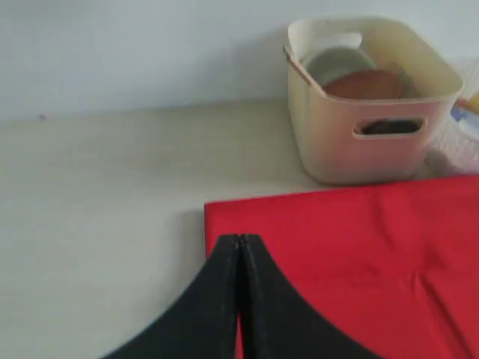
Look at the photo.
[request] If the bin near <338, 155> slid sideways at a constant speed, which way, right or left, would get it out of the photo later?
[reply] left
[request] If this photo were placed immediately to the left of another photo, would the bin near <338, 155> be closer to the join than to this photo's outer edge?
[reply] yes
